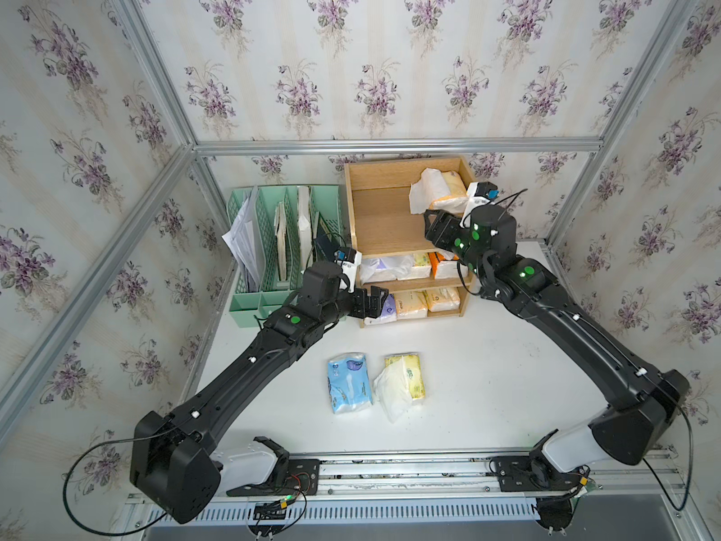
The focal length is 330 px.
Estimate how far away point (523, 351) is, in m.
0.963
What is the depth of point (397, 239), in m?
0.789
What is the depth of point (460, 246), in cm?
60.1
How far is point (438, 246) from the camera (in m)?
0.634
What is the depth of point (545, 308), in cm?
48.1
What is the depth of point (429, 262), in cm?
87.5
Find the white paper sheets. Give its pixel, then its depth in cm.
(251, 257), 91.1 cm
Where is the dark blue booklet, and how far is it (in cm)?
(327, 250), 103.4 cm
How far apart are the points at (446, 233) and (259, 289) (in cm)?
62.0
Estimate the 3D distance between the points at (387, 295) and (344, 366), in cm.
26.5
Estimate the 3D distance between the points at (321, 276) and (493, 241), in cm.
28.9
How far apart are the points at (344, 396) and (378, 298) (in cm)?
30.6
